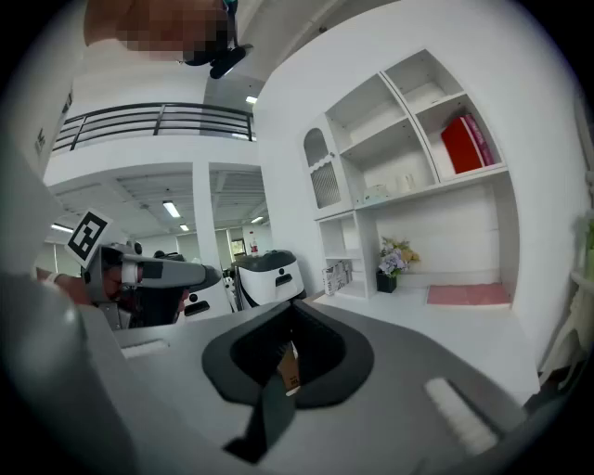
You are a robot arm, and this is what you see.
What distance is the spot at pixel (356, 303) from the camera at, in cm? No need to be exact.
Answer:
77 centimeters
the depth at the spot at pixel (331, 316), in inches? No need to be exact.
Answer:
3 inches
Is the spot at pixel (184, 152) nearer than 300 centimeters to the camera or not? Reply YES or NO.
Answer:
YES
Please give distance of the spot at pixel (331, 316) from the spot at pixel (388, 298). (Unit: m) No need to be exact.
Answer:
0.89 meters
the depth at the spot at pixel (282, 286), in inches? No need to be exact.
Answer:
48 inches
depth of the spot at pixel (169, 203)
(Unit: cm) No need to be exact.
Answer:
227 centimeters
